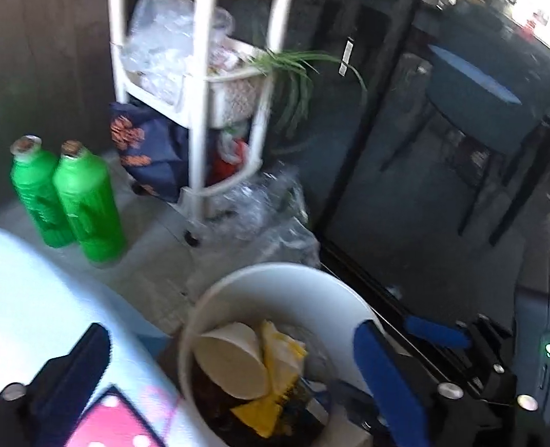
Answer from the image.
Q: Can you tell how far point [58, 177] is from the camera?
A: 55.3 cm
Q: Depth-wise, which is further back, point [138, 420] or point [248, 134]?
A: Point [248, 134]
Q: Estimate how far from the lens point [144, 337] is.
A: 24.5 cm
